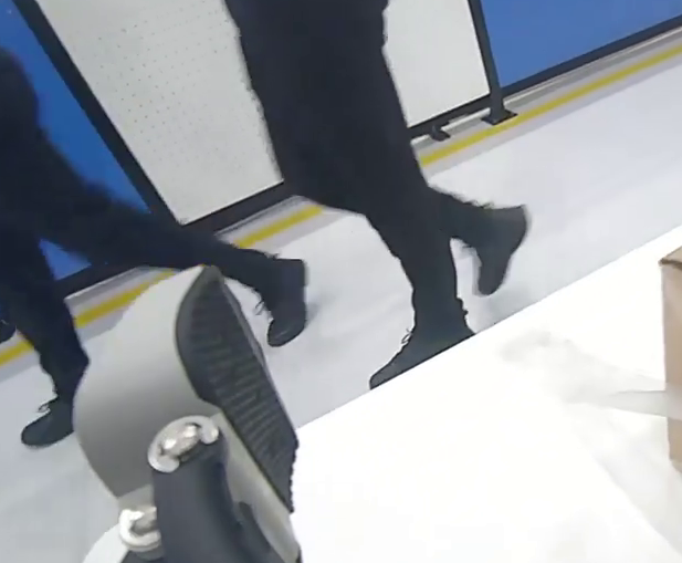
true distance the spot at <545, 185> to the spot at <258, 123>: 1.18 m.
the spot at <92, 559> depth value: 0.44 m.
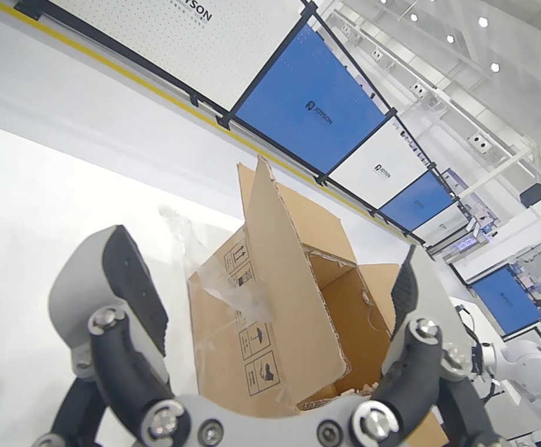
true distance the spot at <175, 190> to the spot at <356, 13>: 6.95 m.
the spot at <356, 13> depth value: 6.32 m.
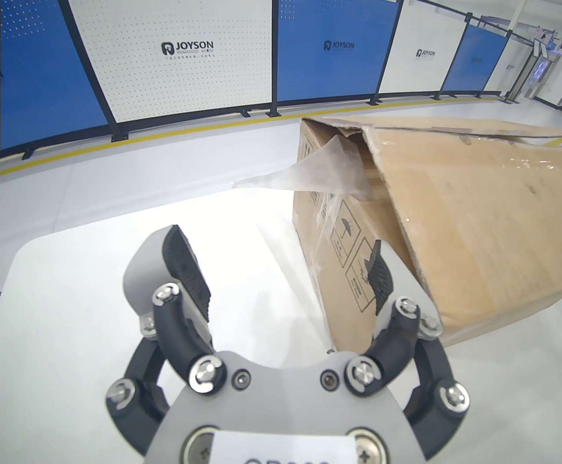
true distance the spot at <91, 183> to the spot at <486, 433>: 2.02 m.
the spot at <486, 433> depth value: 0.17 m.
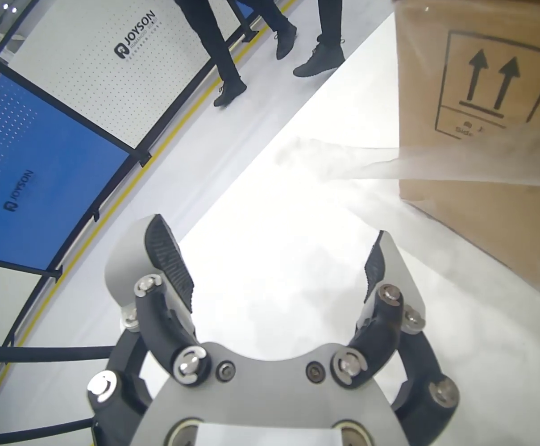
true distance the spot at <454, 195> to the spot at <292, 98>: 1.39 m.
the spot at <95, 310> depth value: 1.47 m.
